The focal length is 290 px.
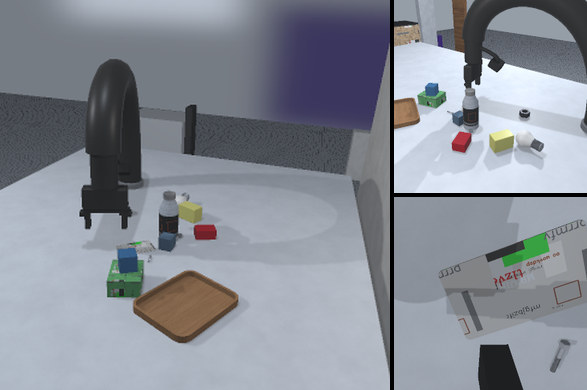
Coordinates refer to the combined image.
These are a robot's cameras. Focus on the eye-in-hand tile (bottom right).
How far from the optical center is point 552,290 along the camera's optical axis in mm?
186

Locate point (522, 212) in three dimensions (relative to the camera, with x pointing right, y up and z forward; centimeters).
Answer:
(1.7, 4.3, 16.1)

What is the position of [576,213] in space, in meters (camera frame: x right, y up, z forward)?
(0.045, 0.043, 0.166)

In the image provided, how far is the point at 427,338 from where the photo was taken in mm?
191

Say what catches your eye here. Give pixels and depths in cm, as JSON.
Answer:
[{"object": "card", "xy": [522, 280], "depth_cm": 18.0}, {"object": "bolt", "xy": [560, 354], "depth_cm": 20.7}]

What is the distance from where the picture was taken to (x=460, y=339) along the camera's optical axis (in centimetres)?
19.5

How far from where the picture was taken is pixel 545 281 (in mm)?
183

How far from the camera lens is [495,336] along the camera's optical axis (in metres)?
0.198

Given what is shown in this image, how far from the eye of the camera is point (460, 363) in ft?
0.672

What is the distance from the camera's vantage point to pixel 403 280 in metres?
0.168

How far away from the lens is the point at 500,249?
0.168 metres
